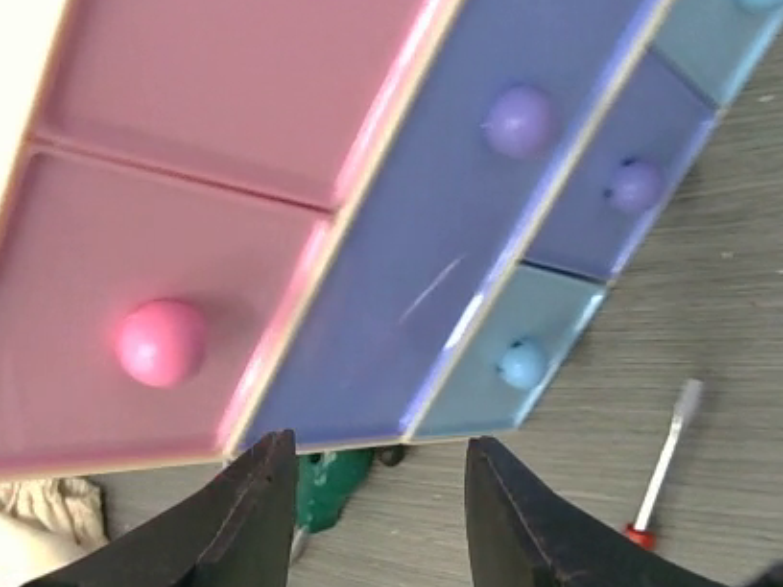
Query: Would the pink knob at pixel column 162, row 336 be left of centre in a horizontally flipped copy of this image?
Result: no
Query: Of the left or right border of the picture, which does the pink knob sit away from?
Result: right
